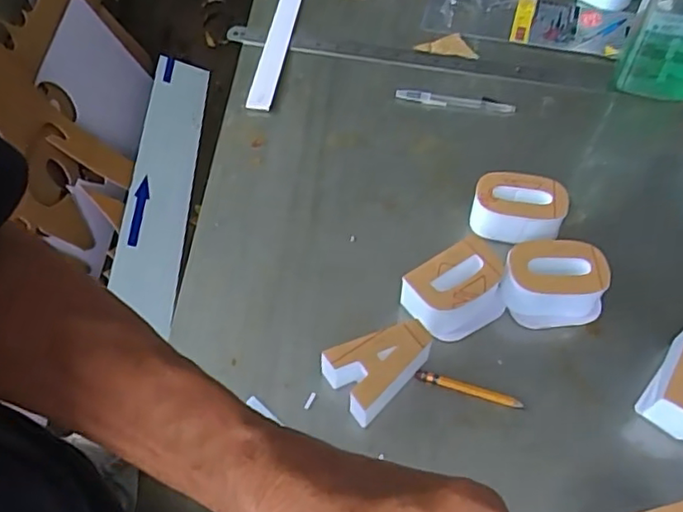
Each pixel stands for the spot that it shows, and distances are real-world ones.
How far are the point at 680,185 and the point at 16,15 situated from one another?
4.663 ft

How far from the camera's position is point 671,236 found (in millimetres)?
637

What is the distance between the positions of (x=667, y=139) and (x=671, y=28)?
0.124 m

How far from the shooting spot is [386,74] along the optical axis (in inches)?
28.85

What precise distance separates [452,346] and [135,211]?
47.37 inches

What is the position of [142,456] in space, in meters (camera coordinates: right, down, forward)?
(-0.084, 0.085, 0.257)

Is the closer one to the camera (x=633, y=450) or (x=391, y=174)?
(x=633, y=450)

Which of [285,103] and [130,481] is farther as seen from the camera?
[285,103]

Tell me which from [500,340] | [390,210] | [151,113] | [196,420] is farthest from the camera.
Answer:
[151,113]

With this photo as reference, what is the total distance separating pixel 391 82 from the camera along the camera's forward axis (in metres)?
0.720

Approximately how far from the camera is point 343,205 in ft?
2.029

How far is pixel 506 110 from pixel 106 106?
52.91 inches

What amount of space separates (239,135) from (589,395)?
1.473 ft

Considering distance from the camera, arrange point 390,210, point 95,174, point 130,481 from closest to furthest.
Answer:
1. point 130,481
2. point 390,210
3. point 95,174

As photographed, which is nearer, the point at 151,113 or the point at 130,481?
the point at 130,481

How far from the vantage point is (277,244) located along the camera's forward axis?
59.3 cm

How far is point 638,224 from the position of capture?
25.68 inches

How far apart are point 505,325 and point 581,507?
15.8cm

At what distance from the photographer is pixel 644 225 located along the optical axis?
0.648 meters

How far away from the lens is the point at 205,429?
0.815ft

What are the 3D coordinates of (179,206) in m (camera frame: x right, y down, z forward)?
(-0.463, -0.143, 1.743)

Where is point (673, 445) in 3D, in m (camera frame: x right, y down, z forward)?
(0.270, 0.154, 0.495)

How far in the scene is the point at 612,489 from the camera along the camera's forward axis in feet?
1.557
